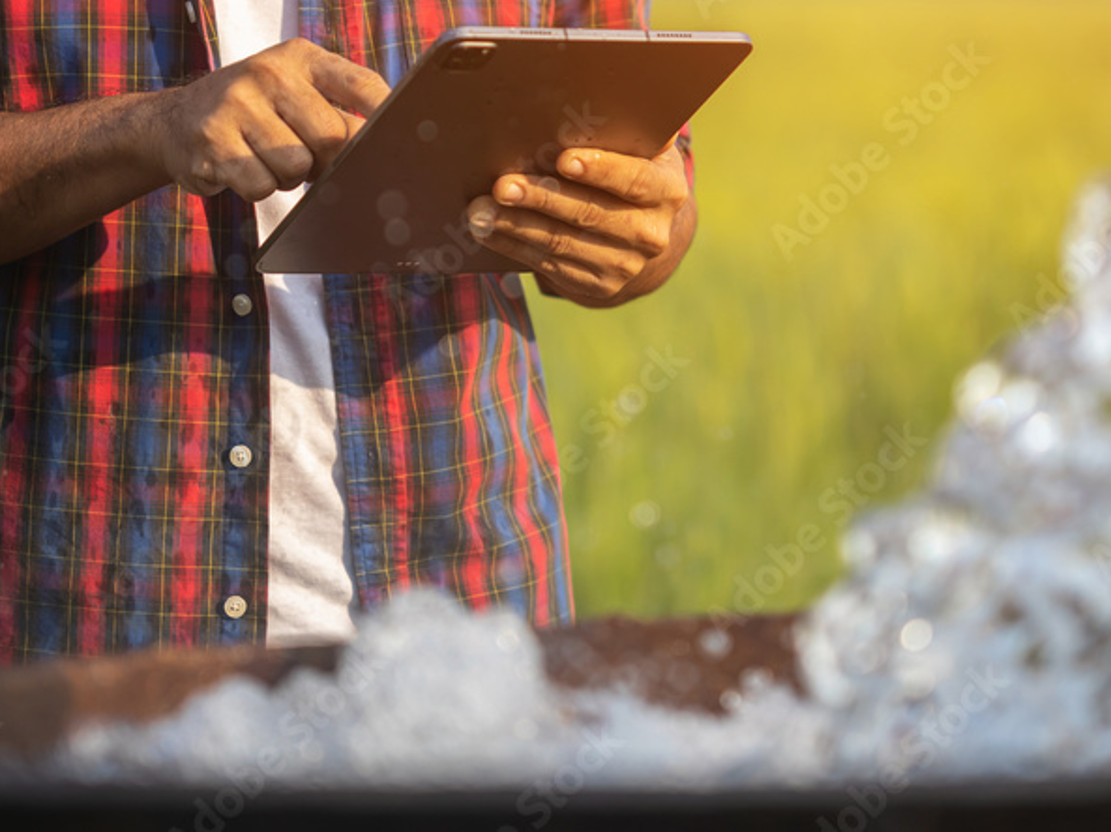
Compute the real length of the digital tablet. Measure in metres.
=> About 0.24 m.
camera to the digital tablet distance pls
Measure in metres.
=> About 1.17 m.
